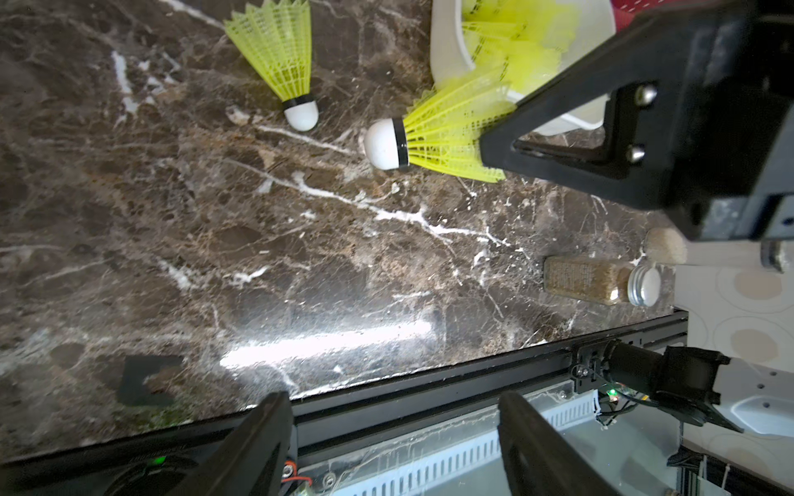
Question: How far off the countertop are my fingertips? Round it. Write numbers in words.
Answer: eighteen centimetres

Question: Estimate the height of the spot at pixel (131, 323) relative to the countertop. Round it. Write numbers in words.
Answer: zero centimetres

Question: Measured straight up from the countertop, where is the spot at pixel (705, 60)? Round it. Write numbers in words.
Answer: twenty-three centimetres

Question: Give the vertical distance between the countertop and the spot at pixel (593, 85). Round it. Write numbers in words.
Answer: twenty centimetres

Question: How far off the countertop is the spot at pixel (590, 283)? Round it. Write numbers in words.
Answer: six centimetres

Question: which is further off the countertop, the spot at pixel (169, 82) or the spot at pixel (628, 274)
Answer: the spot at pixel (628, 274)

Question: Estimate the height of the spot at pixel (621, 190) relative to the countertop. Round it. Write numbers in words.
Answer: twenty centimetres

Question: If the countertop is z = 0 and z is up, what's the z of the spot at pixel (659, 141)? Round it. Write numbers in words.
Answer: twenty-one centimetres

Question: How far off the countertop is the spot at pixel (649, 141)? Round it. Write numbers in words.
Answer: twenty-one centimetres

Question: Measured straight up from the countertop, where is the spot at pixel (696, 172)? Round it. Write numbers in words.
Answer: twenty-two centimetres

